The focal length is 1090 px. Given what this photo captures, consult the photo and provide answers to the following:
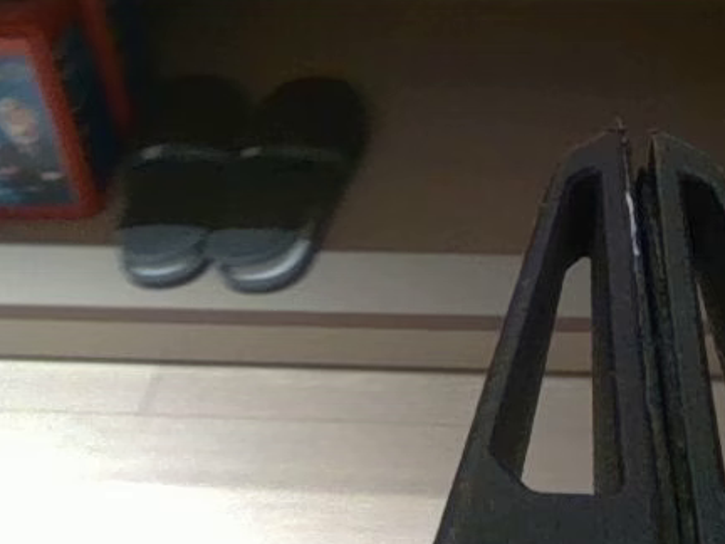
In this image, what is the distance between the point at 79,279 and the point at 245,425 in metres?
0.196

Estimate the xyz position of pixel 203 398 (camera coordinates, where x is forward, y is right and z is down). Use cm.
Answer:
(98.5, -13.2, 10.7)

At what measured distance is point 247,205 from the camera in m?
0.997

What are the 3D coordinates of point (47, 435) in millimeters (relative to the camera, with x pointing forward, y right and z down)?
(981, -259, 135)

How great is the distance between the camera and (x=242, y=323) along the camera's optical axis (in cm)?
96.0

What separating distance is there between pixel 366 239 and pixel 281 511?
0.820 ft

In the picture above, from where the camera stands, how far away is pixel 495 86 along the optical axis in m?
1.122

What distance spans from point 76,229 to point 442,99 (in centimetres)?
37.3

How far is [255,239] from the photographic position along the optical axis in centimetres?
96.8

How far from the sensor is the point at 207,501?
2.988ft

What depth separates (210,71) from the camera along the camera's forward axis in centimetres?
119.7

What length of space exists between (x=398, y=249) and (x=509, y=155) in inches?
6.28

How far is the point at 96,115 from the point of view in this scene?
105.0 cm

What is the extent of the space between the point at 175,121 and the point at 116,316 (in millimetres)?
212

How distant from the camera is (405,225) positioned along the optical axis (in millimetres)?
998

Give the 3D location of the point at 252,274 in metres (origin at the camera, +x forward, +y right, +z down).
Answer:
(0.952, -0.088, 0.000)

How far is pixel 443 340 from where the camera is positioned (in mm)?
934
